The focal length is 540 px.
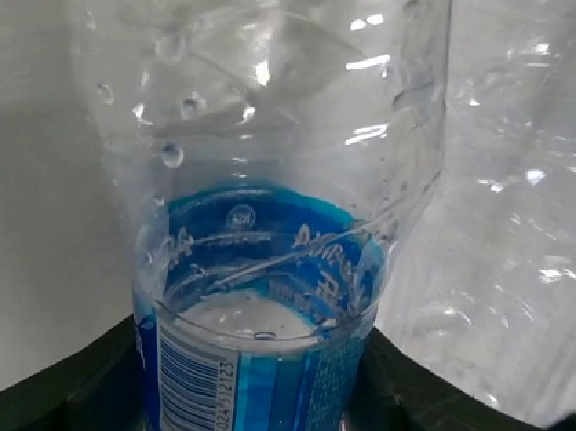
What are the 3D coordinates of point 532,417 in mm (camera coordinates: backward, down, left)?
(-339, 130, -157)

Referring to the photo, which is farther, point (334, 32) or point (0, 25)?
point (334, 32)

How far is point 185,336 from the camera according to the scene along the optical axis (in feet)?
0.313

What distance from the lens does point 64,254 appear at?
0.146 m

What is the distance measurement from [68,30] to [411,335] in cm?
18.0

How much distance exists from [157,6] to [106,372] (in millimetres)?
78

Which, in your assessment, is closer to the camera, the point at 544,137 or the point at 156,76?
the point at 156,76

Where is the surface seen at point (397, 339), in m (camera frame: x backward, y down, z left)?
(-0.232, 0.054, -0.047)

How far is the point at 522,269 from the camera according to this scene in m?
0.242

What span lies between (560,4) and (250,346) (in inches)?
5.79

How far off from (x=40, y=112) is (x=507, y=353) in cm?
25.0

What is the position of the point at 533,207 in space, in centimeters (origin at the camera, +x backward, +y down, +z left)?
(-22.1, -0.3, -9.9)

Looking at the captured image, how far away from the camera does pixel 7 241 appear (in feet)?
0.449

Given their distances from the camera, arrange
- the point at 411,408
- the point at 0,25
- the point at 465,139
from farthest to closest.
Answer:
the point at 465,139 → the point at 0,25 → the point at 411,408

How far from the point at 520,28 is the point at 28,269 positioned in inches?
6.30

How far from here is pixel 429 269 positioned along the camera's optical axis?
0.706 ft

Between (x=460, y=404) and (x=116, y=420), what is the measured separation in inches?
2.29

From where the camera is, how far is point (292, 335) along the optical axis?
0.100m

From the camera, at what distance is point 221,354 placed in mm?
94

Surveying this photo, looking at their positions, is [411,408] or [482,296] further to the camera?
[482,296]

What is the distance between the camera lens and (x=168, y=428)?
10.6 cm

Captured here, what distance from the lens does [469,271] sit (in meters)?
0.227

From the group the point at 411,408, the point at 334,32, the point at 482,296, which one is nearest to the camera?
the point at 411,408
